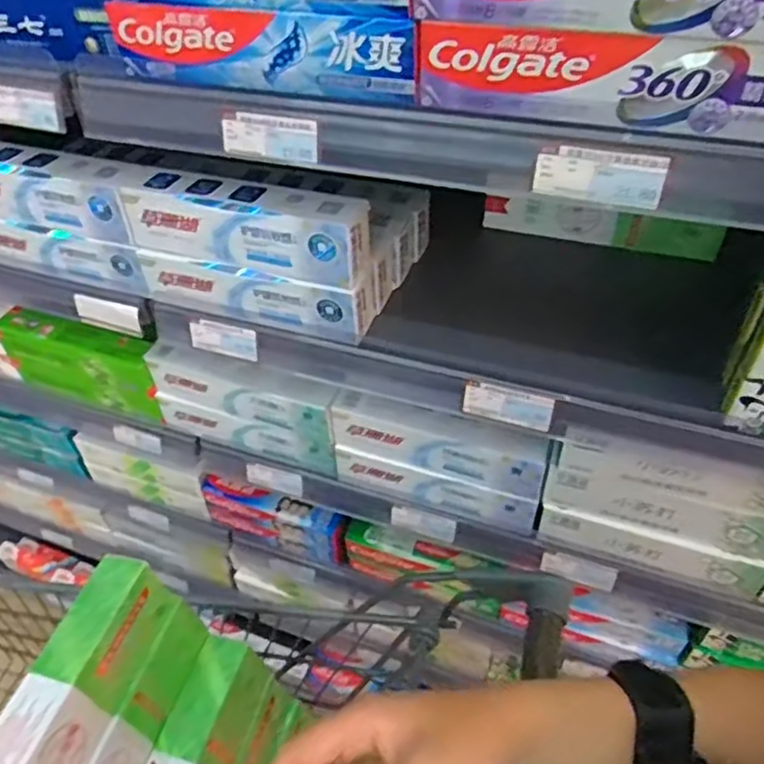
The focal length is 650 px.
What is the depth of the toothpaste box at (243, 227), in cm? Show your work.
Edges: (120, 205), (369, 246)
True span ≈ 22.3 cm
Span in pixels = √((369 − 120)² + (246 − 205)²) = 252 px
Distance = focal length × true span ÷ span in pixels = 650 × 22.3 ÷ 252 = 57.5 cm
